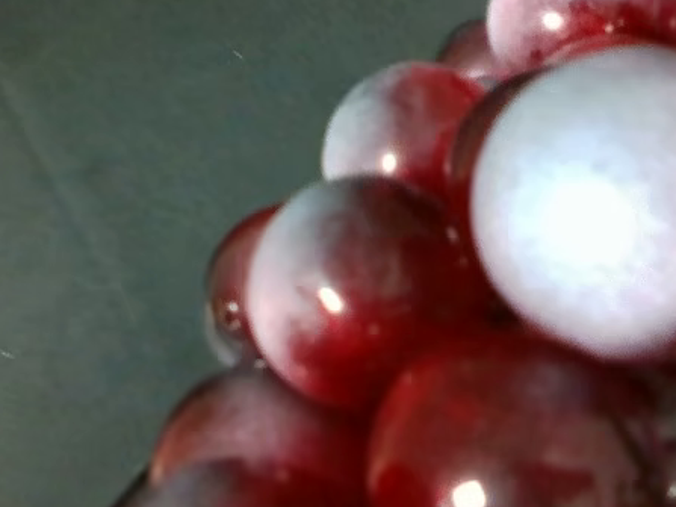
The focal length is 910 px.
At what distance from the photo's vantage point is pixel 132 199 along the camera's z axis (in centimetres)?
33.3

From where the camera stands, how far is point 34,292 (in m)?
0.346

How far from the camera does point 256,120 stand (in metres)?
0.319

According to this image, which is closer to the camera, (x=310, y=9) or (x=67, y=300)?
(x=310, y=9)

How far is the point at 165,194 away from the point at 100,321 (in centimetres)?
5.5

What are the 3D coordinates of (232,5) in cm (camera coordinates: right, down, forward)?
(-3.7, -8.6, 31.6)

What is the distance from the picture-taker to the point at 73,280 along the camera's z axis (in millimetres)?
342

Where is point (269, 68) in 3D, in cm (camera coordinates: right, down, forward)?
(-2.4, -6.4, 31.6)

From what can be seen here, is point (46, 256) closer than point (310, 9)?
No

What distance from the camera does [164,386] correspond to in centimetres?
33.8

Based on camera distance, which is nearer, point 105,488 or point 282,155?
point 282,155

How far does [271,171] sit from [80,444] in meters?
0.128

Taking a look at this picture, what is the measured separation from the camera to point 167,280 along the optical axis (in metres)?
0.333

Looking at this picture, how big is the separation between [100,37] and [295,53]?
0.074m

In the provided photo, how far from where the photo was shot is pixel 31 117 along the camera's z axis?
1.111 feet

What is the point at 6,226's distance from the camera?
0.346 m

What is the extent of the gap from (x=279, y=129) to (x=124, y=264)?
77 mm
